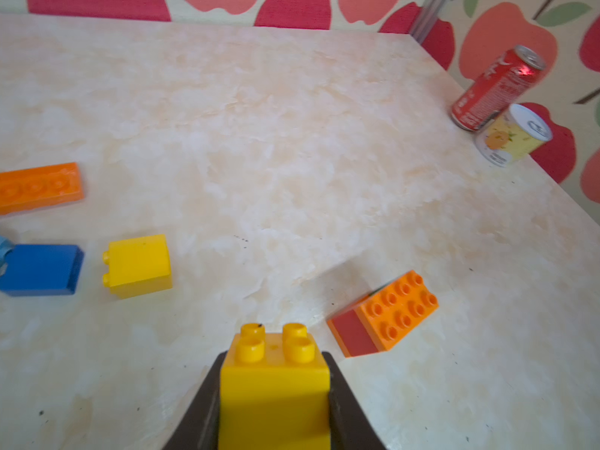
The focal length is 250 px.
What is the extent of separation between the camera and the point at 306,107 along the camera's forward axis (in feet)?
1.23

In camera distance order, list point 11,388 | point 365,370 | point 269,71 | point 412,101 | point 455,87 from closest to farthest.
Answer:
point 11,388 < point 365,370 < point 269,71 < point 412,101 < point 455,87

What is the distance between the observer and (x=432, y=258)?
12.49 inches

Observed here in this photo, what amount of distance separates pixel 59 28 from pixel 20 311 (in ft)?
1.10

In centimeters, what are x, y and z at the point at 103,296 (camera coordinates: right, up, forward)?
(-15.1, -5.2, 17.9)

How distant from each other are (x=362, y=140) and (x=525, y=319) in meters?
0.28

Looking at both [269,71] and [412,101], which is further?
[412,101]

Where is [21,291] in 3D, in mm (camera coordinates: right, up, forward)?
(-189, -43, 152)

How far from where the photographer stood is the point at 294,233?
10.46 inches

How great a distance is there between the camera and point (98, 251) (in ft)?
0.63

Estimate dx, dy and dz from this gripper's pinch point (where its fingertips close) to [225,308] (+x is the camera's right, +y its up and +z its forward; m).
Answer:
(-0.053, -0.017, 0.112)

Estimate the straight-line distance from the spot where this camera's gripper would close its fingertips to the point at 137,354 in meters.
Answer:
0.14

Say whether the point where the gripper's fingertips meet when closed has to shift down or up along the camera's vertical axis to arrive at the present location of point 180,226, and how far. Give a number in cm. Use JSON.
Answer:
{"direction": "up", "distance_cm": 4.8}

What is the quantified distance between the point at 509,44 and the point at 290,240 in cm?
65.9

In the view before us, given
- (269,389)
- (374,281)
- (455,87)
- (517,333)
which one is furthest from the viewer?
(455,87)

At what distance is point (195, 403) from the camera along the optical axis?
6.7 cm

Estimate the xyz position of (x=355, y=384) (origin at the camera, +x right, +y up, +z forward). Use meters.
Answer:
(0.045, -0.125, 0.219)

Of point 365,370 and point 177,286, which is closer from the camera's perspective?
point 177,286

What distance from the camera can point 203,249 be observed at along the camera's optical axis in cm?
22.3

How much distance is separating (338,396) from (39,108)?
0.35 meters

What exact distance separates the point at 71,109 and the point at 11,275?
0.579 feet

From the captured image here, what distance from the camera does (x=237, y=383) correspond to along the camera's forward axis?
7.2 cm

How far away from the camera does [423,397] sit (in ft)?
0.77

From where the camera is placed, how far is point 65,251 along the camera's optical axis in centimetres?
16.9

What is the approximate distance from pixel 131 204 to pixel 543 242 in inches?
21.48

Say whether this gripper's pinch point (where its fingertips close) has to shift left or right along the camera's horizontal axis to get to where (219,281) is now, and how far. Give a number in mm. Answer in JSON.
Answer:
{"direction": "left", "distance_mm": 61}

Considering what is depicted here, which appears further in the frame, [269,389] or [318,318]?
[318,318]
